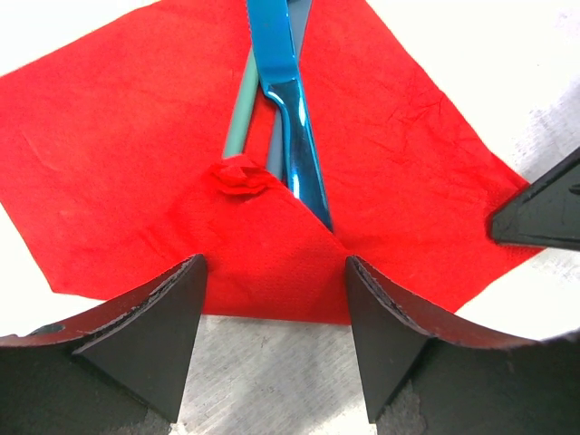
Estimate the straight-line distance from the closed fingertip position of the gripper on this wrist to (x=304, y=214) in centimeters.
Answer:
2.4

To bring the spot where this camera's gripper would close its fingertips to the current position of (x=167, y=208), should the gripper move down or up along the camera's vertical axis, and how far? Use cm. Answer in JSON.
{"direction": "up", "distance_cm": 2.3}

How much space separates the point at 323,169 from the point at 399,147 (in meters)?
0.040

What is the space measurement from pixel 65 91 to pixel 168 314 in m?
0.125

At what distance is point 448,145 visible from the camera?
6.83 inches

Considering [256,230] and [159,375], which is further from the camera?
[256,230]

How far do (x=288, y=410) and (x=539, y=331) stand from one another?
12.6 cm

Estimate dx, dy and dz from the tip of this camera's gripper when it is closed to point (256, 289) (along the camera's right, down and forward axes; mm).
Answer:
(-8, 11, 0)

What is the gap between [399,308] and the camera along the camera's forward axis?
0.291 ft

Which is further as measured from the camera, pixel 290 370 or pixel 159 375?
pixel 290 370

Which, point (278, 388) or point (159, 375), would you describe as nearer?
point (159, 375)

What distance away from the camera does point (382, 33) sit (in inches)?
7.32

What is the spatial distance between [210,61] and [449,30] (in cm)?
13.2

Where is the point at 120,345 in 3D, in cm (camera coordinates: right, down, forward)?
(-3.5, 2.6, 7.4)

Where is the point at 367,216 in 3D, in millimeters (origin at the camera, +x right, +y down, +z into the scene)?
(37, -3, 165)

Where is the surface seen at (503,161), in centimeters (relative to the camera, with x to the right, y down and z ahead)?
(10.6, -2.9, 17.4)

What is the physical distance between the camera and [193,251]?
0.498 ft

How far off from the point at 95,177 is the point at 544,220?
0.191m

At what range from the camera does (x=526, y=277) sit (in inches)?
6.84

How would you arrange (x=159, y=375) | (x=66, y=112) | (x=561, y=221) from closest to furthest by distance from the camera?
1. (x=159, y=375)
2. (x=561, y=221)
3. (x=66, y=112)

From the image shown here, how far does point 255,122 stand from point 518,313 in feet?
0.511

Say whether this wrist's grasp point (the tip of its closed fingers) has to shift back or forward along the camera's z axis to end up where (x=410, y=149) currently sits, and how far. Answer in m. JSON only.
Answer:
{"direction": "forward", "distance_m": 0.024}

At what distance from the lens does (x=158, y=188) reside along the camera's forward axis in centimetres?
15.8

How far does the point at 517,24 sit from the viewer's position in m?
0.201

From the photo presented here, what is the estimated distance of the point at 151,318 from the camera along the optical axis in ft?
0.297

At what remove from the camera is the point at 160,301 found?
9.6 centimetres

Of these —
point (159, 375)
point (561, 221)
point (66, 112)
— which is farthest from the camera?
point (66, 112)
